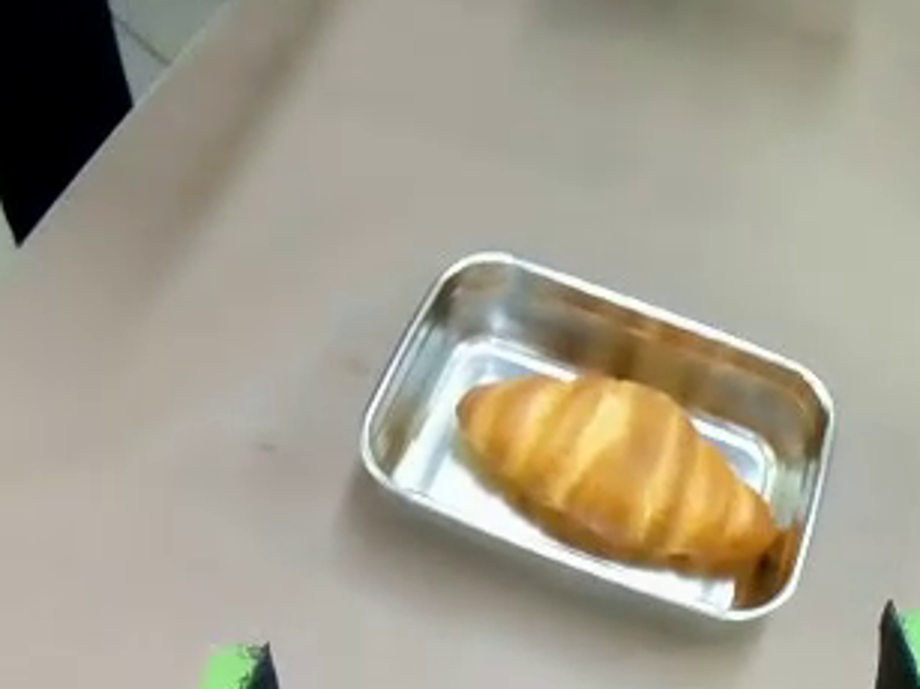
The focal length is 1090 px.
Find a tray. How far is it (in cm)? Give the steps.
Location: (501, 319)
Edge pixels: (391, 360), (814, 514)
Size in pixels = sqrt((814 - 391)^2 + (514 - 360)^2) = 450 px
Physical size: about 19.2 cm
Distance from the camera = focal length * physical size / size in pixels = 1090 * 19.2 / 450 = 46.5 cm
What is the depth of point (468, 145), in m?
0.591
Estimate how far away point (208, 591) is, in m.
0.432
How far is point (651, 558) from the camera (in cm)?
45.6
